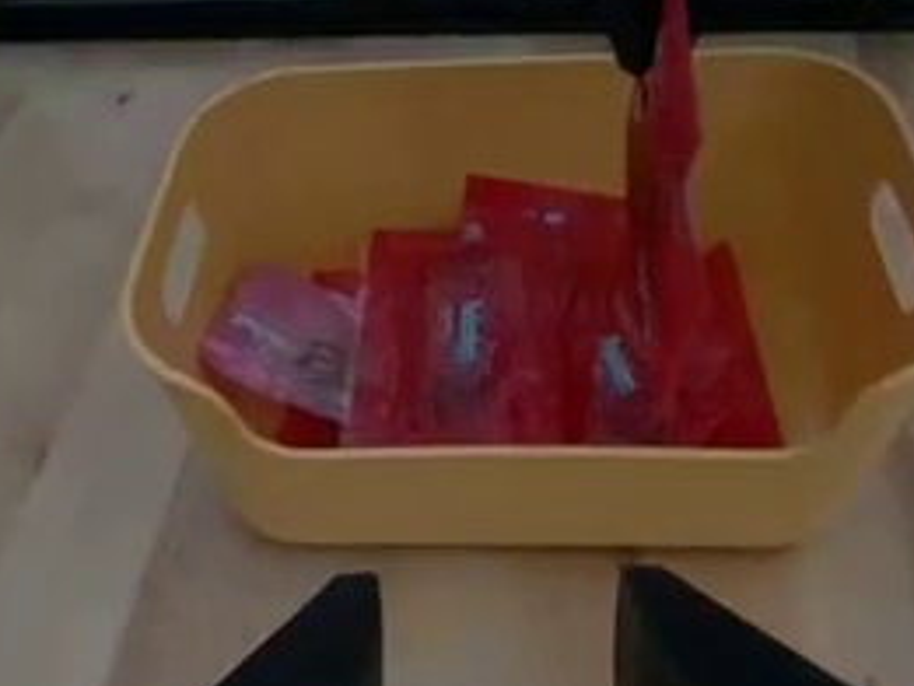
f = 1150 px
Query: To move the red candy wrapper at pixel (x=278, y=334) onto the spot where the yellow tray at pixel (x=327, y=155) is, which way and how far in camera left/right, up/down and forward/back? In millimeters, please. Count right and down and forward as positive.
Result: [14, -61, 29]
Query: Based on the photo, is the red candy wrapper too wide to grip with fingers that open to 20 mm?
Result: yes
